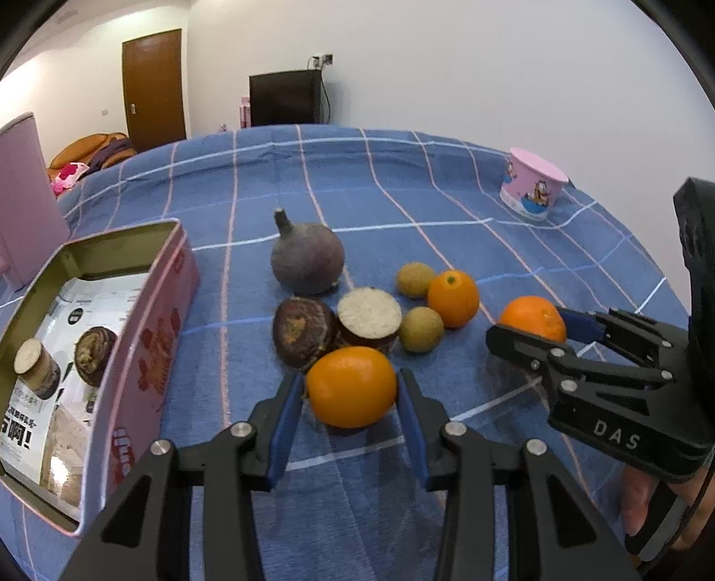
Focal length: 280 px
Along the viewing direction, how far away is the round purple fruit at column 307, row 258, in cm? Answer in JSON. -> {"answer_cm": 15.9}
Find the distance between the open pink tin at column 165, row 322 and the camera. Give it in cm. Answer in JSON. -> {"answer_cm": 13.0}
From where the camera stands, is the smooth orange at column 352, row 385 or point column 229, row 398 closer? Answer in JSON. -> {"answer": "smooth orange at column 352, row 385"}
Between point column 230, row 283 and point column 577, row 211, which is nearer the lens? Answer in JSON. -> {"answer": "point column 230, row 283"}
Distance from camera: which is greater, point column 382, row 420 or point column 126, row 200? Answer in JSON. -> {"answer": "point column 126, row 200"}
